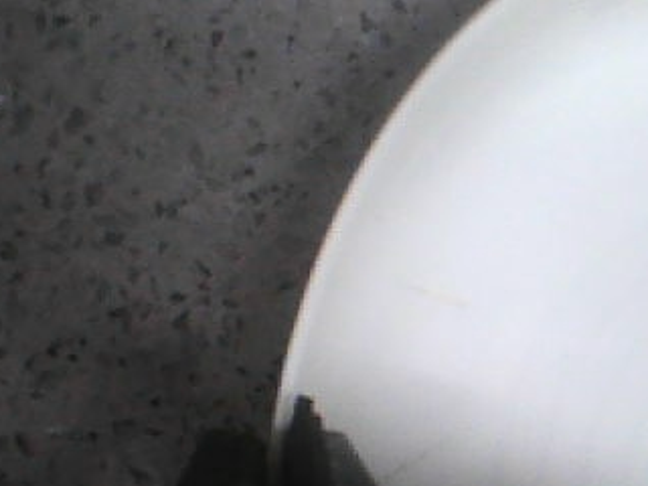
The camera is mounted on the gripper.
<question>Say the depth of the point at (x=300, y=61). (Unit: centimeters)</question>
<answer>15.4 cm</answer>
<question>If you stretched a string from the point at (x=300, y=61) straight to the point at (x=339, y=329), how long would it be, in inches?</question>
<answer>1.6 in</answer>
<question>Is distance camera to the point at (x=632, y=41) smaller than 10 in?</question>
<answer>yes</answer>
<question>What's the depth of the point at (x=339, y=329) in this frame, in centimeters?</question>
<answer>14.9 cm</answer>
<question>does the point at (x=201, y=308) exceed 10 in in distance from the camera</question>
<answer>no</answer>
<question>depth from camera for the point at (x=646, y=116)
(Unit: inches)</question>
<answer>6.8 in</answer>
